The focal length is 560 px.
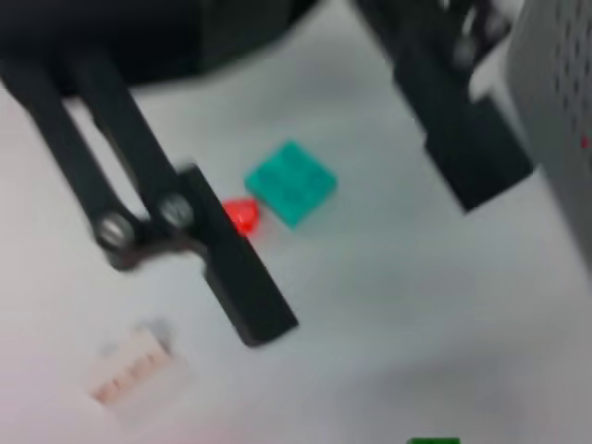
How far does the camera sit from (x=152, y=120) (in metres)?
0.285

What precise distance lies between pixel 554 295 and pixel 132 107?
0.195 m

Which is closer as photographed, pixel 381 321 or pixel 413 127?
pixel 381 321

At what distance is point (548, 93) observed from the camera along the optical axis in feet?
0.815

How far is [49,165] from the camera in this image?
0.899 feet

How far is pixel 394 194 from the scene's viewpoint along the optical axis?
26.5cm

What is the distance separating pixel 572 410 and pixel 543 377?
0.051 feet

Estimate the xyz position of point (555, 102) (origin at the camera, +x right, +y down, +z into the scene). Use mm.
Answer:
(110, -53, 245)

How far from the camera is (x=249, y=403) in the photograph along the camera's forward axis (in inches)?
8.85

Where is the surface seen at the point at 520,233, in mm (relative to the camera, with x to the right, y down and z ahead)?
(99, 4, 255)

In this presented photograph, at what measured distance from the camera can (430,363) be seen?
23.1cm

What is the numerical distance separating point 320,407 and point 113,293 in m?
0.101

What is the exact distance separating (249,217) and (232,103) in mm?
74

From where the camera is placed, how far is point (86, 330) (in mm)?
239

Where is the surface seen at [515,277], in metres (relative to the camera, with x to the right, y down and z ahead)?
(0.094, 0.023, 0.247)

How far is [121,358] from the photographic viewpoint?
22.1cm

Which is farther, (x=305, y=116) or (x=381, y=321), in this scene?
(x=305, y=116)

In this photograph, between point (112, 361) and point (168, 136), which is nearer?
point (112, 361)

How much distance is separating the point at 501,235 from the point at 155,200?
0.181m

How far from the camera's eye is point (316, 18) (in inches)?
12.33

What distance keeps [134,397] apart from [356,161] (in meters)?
0.145
